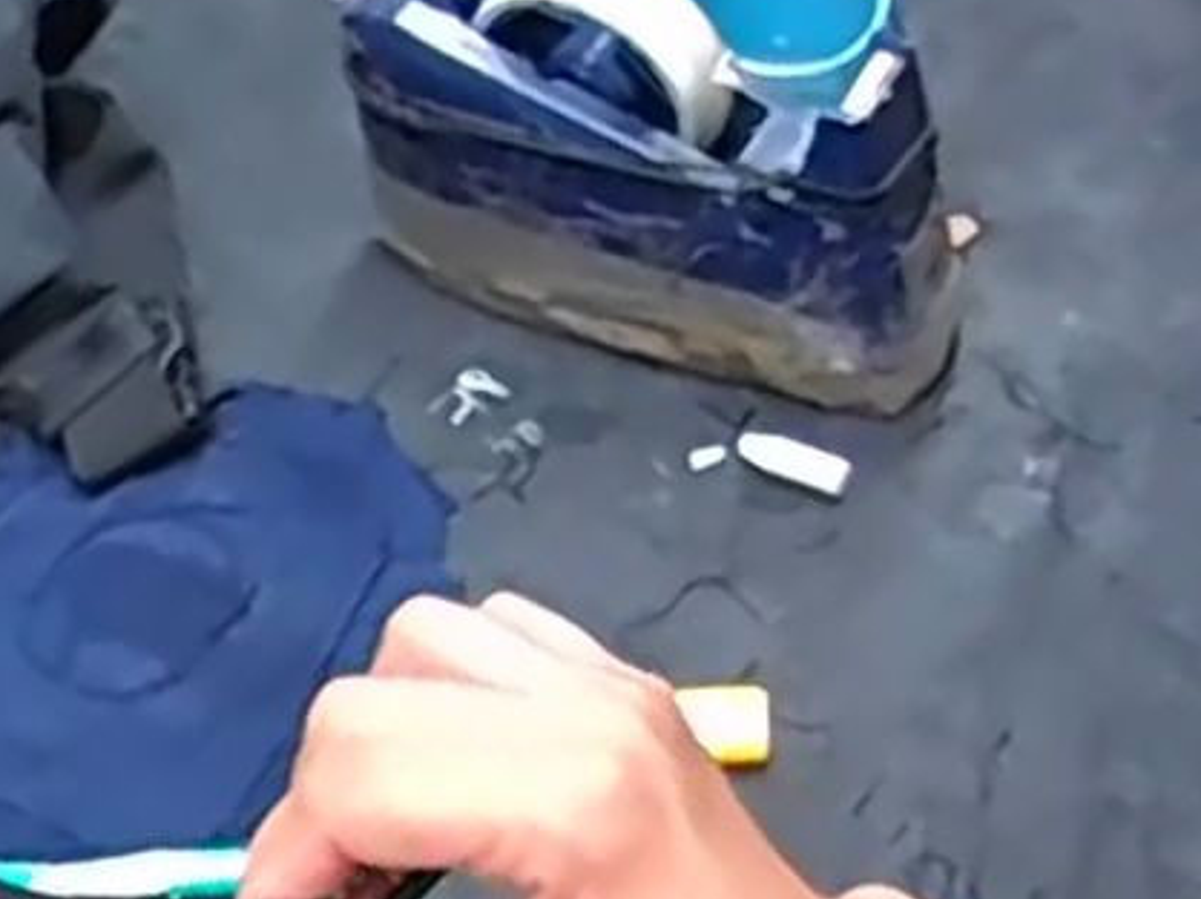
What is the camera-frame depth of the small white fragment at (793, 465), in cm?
63.3
